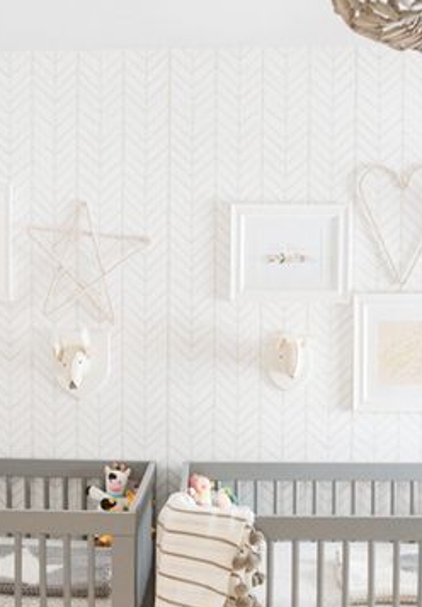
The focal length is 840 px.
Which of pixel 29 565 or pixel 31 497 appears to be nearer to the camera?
pixel 29 565

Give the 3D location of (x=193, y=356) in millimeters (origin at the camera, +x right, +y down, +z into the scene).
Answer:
(-69, 194, 3171)

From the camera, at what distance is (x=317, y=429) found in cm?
319

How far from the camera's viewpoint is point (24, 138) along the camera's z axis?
3.13 metres

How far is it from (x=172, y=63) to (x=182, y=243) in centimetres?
68

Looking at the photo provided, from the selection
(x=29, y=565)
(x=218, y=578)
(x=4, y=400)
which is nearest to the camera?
(x=218, y=578)

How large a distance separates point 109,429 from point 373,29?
7.34ft

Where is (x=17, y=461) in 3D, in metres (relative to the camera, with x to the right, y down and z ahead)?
(-0.73, 0.59, 3.17)

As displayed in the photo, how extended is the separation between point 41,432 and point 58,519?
0.87m

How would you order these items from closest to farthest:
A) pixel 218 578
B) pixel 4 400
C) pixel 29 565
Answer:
pixel 218 578, pixel 29 565, pixel 4 400

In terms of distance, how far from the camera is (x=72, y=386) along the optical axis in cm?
306

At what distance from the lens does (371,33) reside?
4.11ft

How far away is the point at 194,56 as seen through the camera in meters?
3.11

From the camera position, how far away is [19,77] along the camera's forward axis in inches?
123

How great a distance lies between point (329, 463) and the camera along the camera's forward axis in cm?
317

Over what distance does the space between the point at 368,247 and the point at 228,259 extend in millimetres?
519

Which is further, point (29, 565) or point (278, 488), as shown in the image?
point (278, 488)

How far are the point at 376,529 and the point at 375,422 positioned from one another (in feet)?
2.89

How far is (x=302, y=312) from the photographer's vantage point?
3.15m

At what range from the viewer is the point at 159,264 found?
315 centimetres

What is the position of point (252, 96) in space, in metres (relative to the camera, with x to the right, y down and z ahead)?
(0.16, -0.78, 3.12)

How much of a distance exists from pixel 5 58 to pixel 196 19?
81 cm

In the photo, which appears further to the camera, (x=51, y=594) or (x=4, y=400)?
(x=4, y=400)
